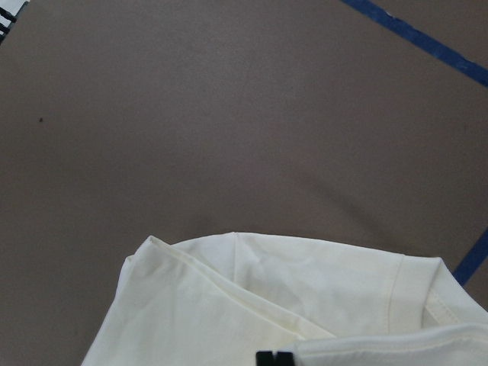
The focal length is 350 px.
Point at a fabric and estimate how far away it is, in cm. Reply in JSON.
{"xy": [216, 299], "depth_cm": 25.6}
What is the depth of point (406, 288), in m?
0.23
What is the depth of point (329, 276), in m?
0.24
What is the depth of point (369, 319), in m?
0.23
